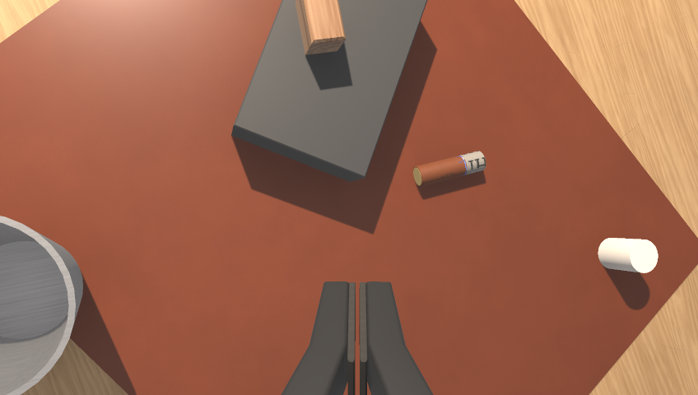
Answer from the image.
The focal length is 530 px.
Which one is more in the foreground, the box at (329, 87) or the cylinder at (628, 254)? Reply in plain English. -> Of the two, the box at (329, 87) and the cylinder at (628, 254), the one nearest the camera is the box.
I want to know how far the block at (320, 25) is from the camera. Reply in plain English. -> The estimated depth of the block at (320, 25) from the camera is 0.297 m.
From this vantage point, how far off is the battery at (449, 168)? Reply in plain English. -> In this image, the depth of the battery at (449, 168) is roughly 0.368 m.
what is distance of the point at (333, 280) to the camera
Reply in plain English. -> The camera is separated from the point at (333, 280) by 0.360 m.
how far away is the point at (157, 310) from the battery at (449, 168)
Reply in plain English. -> The battery at (449, 168) and the point at (157, 310) are 0.211 m apart.
